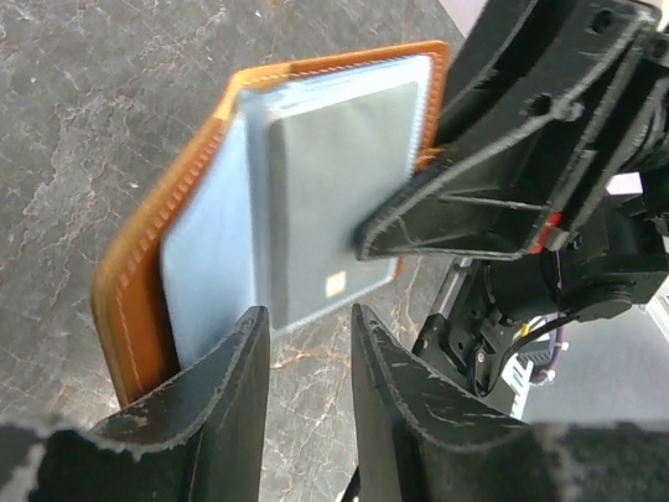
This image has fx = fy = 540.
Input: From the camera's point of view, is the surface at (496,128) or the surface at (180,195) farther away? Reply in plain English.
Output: The surface at (496,128) is further away.
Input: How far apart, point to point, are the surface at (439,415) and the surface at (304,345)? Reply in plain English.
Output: About 0.278 m.
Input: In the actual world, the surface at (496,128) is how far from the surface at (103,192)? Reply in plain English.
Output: approx 0.209 m
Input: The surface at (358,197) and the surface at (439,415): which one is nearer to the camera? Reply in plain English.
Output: Pretty sure it's the surface at (439,415).
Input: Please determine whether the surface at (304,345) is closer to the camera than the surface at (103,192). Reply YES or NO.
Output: NO.
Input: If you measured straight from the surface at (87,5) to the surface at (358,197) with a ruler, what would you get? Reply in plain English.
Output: They're about 0.245 m apart.
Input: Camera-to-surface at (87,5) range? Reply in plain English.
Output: Its depth is about 0.314 m.
